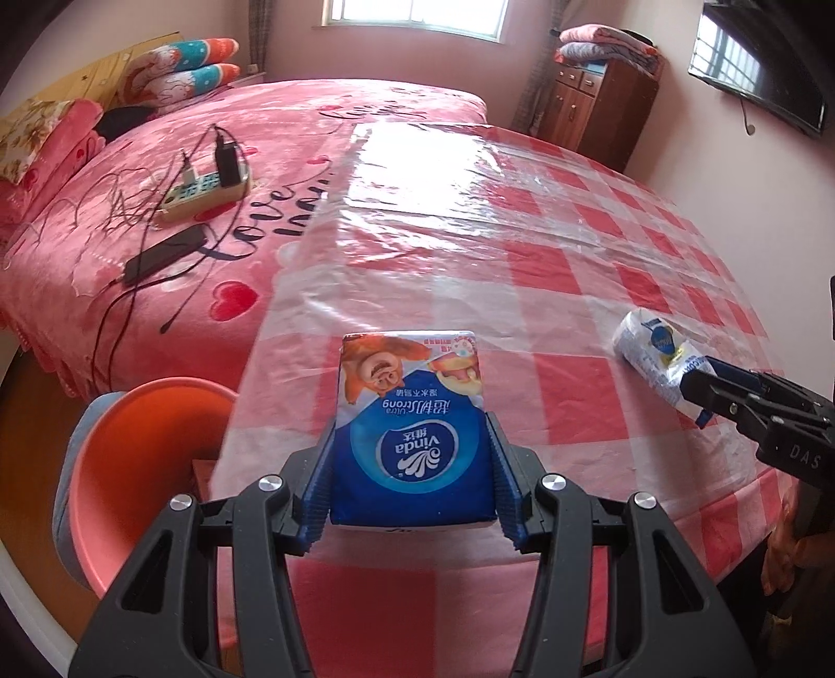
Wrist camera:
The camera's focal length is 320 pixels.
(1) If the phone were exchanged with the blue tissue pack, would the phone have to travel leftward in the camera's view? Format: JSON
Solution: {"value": "no"}
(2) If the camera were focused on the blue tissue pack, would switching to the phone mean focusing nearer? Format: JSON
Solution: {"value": "no"}
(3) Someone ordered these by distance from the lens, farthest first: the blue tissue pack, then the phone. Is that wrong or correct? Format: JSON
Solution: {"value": "wrong"}
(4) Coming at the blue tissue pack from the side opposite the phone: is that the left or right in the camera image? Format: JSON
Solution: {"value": "right"}
